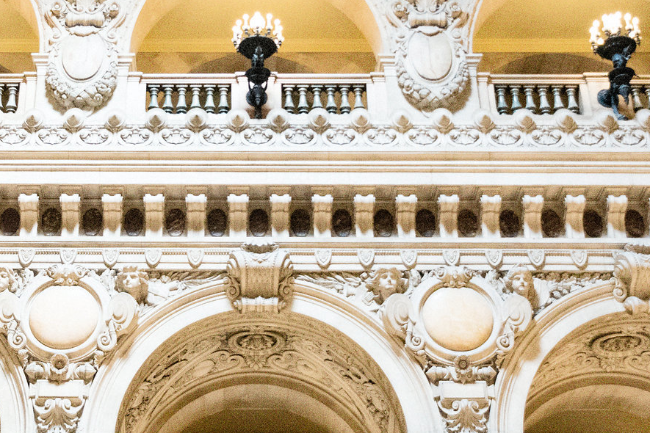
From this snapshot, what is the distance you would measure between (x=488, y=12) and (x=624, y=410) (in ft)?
14.2

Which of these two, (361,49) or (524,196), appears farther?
(361,49)

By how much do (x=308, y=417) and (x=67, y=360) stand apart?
3240 mm

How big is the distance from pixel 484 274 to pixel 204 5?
17.3ft

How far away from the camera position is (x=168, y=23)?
606 inches

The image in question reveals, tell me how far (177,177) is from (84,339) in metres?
1.66

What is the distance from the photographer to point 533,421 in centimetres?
1317

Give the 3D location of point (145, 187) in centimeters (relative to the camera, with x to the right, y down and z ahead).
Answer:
(-161, -26, 1170)

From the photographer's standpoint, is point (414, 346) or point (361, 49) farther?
point (361, 49)

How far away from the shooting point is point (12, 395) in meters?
11.2

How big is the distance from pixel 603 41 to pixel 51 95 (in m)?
5.35

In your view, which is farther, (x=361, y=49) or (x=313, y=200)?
(x=361, y=49)

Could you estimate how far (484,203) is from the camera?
39.1 feet

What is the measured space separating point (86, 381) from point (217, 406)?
2.46 metres

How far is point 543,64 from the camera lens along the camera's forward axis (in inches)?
614

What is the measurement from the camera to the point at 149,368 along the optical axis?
38.7 ft

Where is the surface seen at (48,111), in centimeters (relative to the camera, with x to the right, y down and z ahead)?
(-268, -101, 1253)

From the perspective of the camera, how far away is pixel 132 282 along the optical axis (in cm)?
1154

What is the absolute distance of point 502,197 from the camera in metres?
12.0

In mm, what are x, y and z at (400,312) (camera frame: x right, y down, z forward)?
(648, 825, 11569)

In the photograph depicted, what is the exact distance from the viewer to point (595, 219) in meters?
12.3
